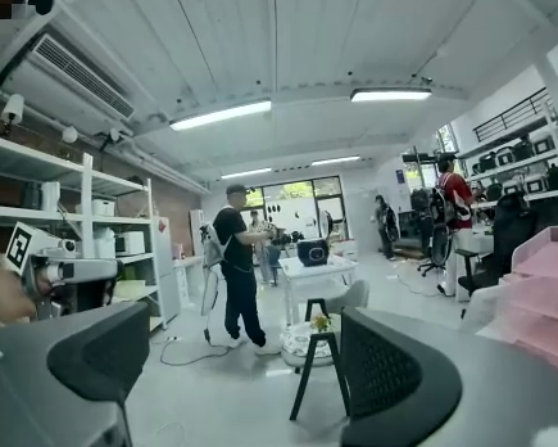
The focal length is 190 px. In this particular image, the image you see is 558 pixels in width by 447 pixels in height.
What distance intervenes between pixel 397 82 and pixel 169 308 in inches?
180.95

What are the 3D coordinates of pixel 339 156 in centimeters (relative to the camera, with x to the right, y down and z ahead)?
(150.3, -161.7, 459.0)

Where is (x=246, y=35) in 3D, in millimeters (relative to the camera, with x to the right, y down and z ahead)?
(-211, -1708, 1308)

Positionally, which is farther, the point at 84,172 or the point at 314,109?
the point at 314,109

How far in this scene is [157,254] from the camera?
2.216 metres

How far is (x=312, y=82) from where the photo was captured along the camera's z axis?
7.130 ft

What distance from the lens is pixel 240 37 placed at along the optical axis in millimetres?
1320

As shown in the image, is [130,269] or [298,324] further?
[130,269]

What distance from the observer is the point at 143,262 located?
2073mm

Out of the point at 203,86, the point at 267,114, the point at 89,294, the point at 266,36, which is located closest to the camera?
the point at 89,294

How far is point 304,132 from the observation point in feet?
11.850

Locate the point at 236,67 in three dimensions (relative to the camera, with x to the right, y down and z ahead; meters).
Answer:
(-0.389, -1.674, 1.686)

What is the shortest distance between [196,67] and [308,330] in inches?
100.91

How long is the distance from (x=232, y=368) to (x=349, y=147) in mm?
4496

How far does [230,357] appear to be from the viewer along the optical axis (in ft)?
5.242

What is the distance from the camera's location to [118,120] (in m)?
1.613

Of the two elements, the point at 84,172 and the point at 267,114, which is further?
the point at 267,114

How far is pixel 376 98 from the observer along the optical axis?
208.1cm

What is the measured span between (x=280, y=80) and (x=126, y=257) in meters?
2.698

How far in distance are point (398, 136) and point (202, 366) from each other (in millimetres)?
5615

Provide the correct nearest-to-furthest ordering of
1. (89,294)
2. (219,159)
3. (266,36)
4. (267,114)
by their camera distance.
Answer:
(89,294) → (266,36) → (267,114) → (219,159)

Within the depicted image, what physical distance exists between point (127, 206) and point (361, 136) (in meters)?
4.859

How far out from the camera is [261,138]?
3.532 metres
